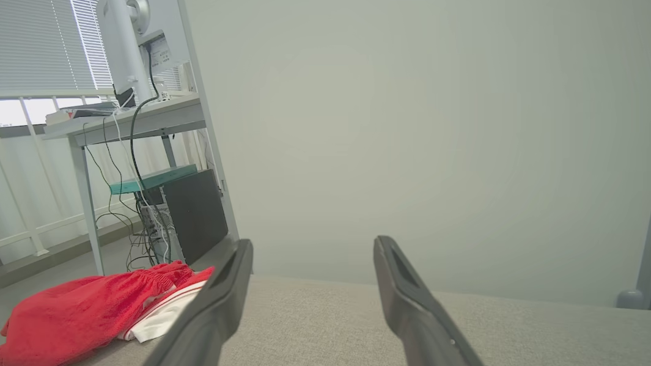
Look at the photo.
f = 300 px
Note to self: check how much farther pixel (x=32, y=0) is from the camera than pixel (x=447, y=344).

Approx. 2.049 m.

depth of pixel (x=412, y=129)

Approx. 0.662 m.

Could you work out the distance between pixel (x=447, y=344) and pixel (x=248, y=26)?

Approx. 0.829 m.

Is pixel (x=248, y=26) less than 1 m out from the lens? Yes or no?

Yes.

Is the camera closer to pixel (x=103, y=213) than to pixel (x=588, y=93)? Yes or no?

No.

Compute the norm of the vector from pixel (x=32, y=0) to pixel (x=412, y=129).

Approx. 2.959 m.

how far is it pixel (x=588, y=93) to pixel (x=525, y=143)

Approx. 0.116 m.

